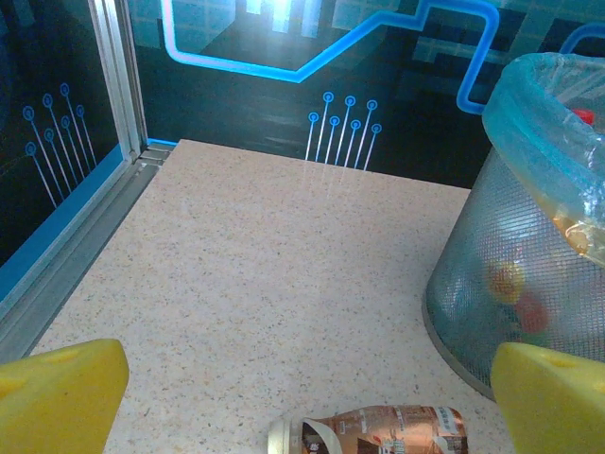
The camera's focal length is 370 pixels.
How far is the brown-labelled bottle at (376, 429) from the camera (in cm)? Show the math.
Physical span ≈ 16.4 cm
Endpoints: (268, 429), (465, 429)
Apparent span = 465 - 268 = 197 px
Distance = focal length × physical span / apparent span = 370 × 16.4 / 197 = 30.8 cm
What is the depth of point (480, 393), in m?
0.392
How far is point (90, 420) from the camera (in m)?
0.080
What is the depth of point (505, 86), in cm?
30.1
